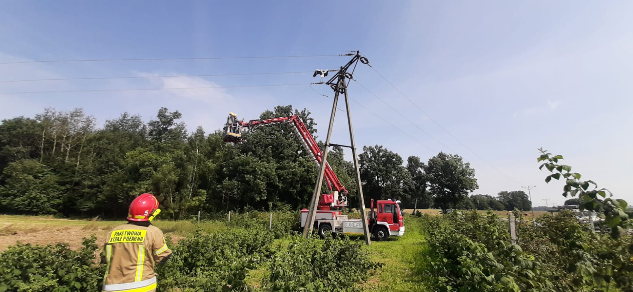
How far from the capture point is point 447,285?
412 cm

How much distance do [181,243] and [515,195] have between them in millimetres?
92452

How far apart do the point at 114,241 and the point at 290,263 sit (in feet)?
7.10

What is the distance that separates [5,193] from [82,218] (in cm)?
817

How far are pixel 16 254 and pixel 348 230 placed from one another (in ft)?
43.2

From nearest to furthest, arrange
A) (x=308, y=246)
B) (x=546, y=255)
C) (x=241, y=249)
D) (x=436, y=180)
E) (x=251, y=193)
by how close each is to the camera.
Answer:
1. (x=546, y=255)
2. (x=308, y=246)
3. (x=241, y=249)
4. (x=251, y=193)
5. (x=436, y=180)

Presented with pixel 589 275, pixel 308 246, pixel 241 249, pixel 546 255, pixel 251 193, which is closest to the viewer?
pixel 589 275

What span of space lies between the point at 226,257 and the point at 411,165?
61.7 meters

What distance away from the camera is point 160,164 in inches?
1264

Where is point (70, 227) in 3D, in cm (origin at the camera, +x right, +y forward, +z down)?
(-1855, 2078, 612)

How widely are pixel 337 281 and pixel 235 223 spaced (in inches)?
637

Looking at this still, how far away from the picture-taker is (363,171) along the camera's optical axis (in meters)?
57.0

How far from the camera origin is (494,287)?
2.48m

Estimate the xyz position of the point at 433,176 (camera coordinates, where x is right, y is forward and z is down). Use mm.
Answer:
(24143, 56875, 6291)

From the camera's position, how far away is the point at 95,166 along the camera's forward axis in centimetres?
3453

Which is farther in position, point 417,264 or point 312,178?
point 312,178

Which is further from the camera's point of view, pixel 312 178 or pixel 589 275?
pixel 312 178

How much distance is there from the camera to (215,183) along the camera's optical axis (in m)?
33.0

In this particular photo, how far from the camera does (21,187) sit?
32.1 metres

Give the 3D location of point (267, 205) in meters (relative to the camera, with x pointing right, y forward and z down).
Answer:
(-5.72, 32.25, 6.90)

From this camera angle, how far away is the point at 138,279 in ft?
10.1

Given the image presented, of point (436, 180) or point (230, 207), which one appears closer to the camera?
point (230, 207)

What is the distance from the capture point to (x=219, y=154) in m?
34.2
